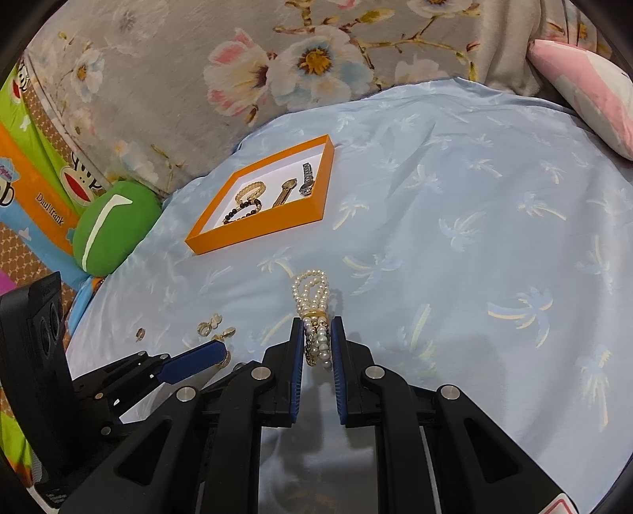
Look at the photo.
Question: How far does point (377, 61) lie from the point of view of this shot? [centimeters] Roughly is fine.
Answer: 37 cm

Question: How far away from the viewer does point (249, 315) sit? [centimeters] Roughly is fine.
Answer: 21 cm

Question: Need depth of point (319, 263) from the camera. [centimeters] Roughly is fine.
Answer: 22 cm

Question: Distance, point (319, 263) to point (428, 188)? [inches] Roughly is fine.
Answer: 5 in

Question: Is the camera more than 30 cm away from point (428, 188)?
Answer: no

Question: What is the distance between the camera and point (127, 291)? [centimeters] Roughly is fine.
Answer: 38 cm

